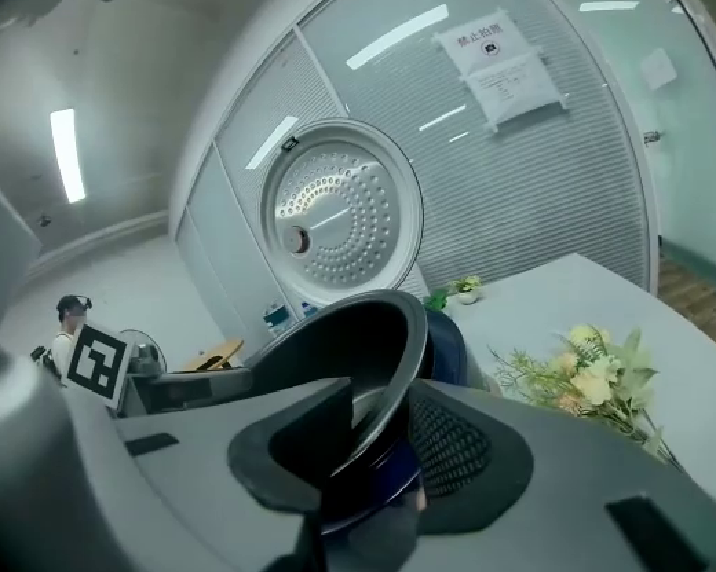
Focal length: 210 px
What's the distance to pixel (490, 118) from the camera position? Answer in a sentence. Pixel (490, 118) has a depth from the camera of 54.0 cm.
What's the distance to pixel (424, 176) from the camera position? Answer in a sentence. Pixel (424, 176) has a depth from the camera of 76.9 cm.
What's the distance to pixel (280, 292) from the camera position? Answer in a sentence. Pixel (280, 292) has a depth from the camera of 158.2 cm.
